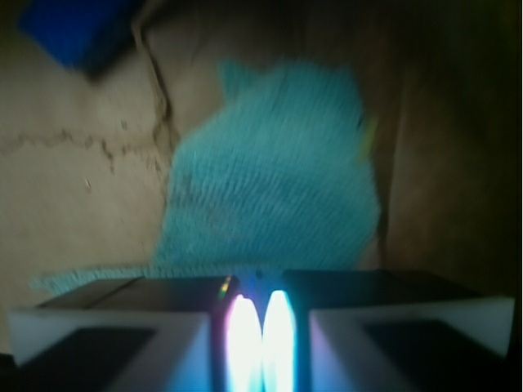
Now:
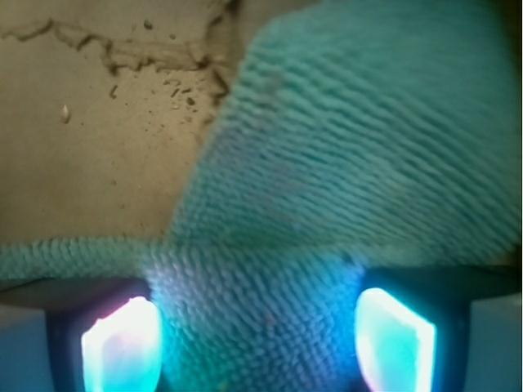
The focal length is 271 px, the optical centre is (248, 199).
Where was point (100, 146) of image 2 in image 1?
[111, 203]
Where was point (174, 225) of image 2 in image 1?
[161, 244]
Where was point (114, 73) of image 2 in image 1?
[111, 158]
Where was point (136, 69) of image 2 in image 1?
[122, 154]
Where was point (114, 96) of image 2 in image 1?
[113, 172]
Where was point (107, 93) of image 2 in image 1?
[108, 171]
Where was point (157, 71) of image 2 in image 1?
[135, 153]
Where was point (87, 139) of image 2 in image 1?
[102, 200]
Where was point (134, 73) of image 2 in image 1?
[122, 156]
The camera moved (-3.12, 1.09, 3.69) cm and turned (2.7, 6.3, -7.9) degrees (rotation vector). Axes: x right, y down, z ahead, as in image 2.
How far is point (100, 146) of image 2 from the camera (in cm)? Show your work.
Same point in image 1: (111, 203)
Lens distortion: small
Without the rotation = (111, 203) rotated by (-2.7, -6.3, 7.9) degrees = (71, 194)
Shift in y = 194 - 146 = 48 px
Pixels from centre = 194 - 199 = -5 px
Depth = (focal length * move down - pixels from centre * move ahead) / shift = (271 * 1.09 - (-5) * 3.69) / 48 = (295.39 - (-18.45)) / 48 = 313.84 / 48 = 6.5 cm
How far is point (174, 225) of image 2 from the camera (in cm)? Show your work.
Same point in image 1: (161, 244)
Lens distortion: small
Without the rotation = (161, 244) rotated by (-2.7, -6.3, 7.9) degrees = (119, 244)
Shift in x = 119 - 174 = -55 px
Pixels from centre = 119 - 248 = -129 px
Depth = (focal length * move right - pixels from centre * move ahead) / shift = (271 * (-3.12) - (-129) * 3.69) / (-55) = (-845.52 - (-476.01)) / (-55) = -369.51 / (-55) = 6.7 cm
